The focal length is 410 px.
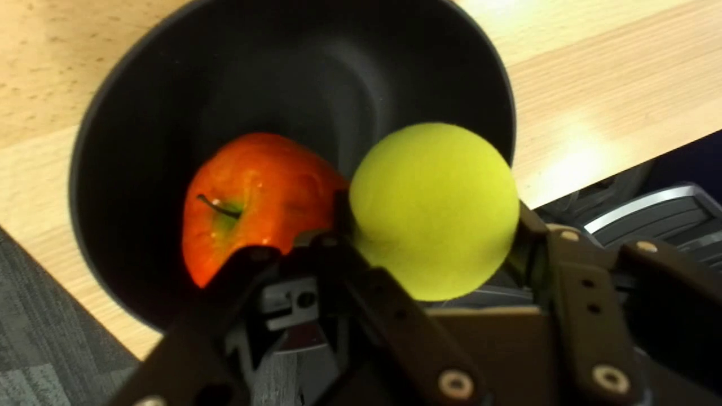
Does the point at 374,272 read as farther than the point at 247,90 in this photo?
No

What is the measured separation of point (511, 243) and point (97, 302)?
20.7 cm

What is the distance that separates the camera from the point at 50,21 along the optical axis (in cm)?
15.3

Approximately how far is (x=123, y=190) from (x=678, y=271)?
0.585 feet

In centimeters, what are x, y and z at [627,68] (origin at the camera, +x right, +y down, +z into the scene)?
(15.7, -8.1, 24.5)

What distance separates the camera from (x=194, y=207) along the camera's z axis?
16.2cm

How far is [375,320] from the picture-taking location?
0.267ft

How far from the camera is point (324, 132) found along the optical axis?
203mm

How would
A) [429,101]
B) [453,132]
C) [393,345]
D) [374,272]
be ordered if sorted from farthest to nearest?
[429,101] > [453,132] > [374,272] > [393,345]

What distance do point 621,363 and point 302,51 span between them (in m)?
0.160

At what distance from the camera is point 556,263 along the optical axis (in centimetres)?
10.3

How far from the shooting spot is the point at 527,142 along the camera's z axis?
0.821ft

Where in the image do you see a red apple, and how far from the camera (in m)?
(260,197), 0.150 m

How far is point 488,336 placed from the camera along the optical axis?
0.282ft

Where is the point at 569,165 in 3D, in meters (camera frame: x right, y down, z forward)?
(0.137, -0.026, 0.273)

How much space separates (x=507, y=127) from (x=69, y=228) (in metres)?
0.199

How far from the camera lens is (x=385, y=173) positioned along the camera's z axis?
0.138 m

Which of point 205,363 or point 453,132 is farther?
point 453,132
